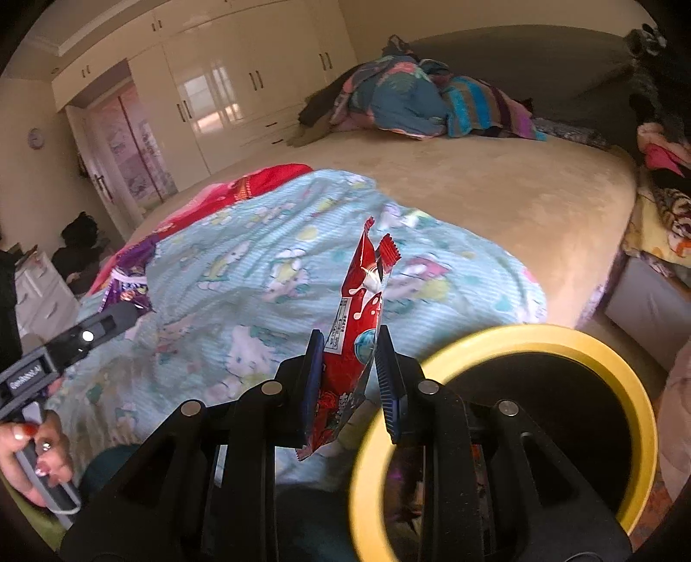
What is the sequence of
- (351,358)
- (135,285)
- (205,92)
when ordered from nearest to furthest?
(351,358) → (135,285) → (205,92)

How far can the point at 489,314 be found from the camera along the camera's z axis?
26.9 cm

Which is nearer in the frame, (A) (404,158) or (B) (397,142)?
(A) (404,158)

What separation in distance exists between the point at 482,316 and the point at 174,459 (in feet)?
0.969

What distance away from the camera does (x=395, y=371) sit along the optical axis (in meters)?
0.089

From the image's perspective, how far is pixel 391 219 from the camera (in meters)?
0.405

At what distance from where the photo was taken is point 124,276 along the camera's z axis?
12.7cm

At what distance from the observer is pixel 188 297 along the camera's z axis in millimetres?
427

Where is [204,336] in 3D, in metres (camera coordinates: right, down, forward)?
(-0.199, 0.085, 0.331)

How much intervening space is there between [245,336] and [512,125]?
1092 millimetres

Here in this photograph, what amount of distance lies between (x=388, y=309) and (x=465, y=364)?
111 millimetres

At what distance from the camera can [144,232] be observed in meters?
1.045

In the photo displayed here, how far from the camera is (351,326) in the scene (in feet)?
0.368

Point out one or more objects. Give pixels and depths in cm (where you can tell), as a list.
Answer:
- bed (497, 189): 48.8 cm
- red wrapper (361, 328): 11.1 cm
- bin (595, 345)
- blanket (242, 277): 43.7 cm

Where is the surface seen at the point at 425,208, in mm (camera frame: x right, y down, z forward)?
(157, -132, 499)

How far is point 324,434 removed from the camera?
100 mm

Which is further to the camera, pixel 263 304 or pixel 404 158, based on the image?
pixel 404 158

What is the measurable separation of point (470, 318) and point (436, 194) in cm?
35.5
